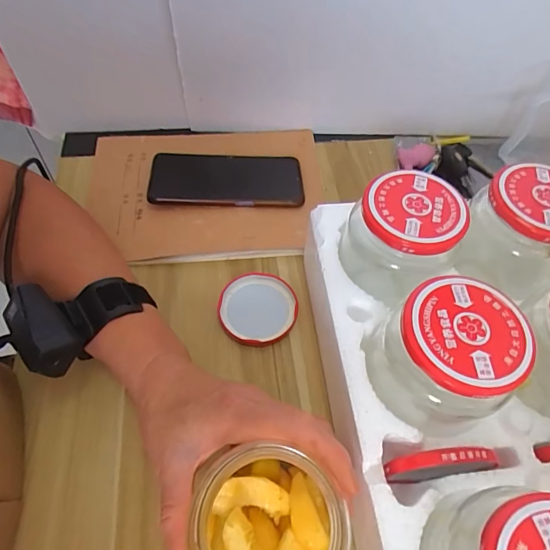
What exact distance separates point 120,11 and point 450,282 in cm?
39.0

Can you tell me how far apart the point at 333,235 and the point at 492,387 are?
0.545ft

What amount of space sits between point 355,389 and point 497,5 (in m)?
0.40

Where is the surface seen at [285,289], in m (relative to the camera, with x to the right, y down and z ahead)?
(0.010, 0.014, 0.382)

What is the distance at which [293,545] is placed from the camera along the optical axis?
0.754 ft

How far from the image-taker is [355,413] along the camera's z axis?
256 mm

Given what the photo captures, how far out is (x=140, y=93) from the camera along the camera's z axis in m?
0.47

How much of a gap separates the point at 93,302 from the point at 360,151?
1.180ft

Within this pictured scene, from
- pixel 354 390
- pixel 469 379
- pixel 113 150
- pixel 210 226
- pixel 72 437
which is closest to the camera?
pixel 469 379

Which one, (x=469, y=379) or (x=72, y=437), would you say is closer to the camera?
(x=469, y=379)

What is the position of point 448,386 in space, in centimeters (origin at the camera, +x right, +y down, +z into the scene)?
(9.1, 5.9, 21.4)

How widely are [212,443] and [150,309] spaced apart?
132 mm

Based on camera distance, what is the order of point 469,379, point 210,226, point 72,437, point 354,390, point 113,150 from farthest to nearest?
point 113,150 → point 210,226 → point 72,437 → point 354,390 → point 469,379

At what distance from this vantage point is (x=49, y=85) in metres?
0.47

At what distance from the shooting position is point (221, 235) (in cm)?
42.5

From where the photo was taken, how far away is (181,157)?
455mm

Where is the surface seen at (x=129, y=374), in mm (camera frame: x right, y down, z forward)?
(-103, 71, 288)

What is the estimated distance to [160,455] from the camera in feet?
0.82

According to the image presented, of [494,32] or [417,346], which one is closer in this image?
[417,346]

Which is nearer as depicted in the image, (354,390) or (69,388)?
(354,390)

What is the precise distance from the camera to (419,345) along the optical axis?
0.22 meters

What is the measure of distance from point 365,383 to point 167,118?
0.39 m

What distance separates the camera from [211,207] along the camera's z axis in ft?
1.42
